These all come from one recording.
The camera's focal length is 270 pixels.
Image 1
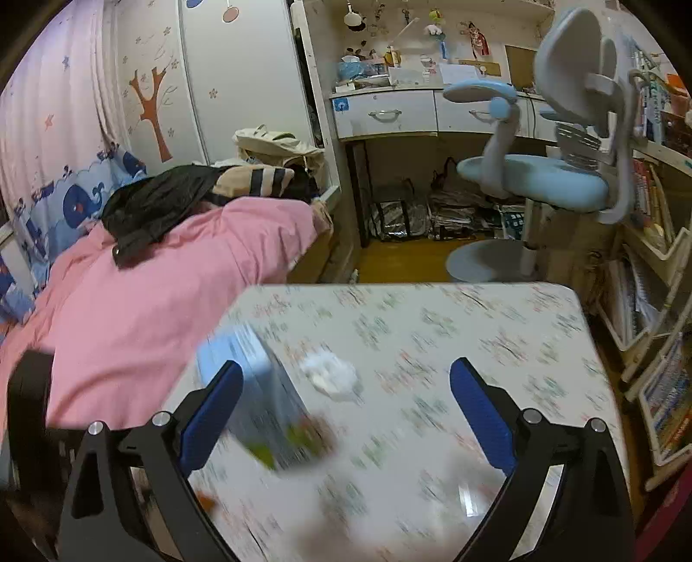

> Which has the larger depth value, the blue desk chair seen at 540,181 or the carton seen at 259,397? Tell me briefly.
The farther one is the blue desk chair.
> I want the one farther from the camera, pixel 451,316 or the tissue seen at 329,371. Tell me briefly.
Pixel 451,316 is more distant.
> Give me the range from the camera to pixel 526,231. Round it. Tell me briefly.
The camera is 101 centimeters from pixel 526,231.
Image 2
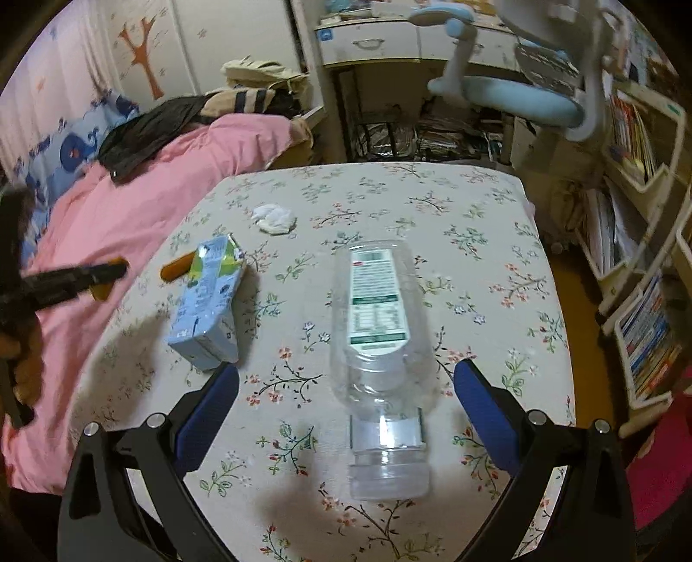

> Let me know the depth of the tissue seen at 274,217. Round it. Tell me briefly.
Maybe 30 centimeters.
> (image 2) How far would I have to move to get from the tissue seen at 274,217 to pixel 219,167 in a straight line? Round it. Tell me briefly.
That's roughly 31 centimeters.
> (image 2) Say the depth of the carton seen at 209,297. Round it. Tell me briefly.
I'd say 20 centimeters.
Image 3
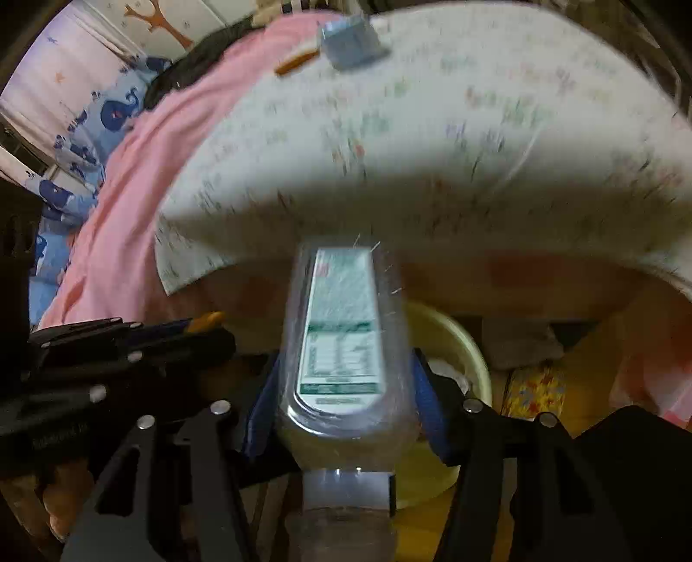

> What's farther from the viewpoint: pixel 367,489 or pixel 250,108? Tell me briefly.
Pixel 250,108.
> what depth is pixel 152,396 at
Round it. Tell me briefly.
10 centimeters, roughly.
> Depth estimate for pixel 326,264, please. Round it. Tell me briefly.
12 centimeters or so.
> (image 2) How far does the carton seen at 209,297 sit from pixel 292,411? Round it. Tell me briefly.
Straight line: 11 centimeters.
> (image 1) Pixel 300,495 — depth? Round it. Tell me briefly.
17 centimeters or so.
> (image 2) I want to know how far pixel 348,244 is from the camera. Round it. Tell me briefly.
27 centimeters from the camera.
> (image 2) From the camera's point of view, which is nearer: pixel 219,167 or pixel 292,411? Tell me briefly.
Pixel 292,411 is nearer.
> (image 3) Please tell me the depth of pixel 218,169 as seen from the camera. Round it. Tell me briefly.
It's roughly 19 centimeters from the lens.
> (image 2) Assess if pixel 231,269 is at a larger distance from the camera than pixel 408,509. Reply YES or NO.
YES
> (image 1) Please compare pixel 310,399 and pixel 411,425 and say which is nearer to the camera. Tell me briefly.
It's pixel 411,425.
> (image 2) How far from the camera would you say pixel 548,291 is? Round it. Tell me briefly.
Close to 19 centimeters.
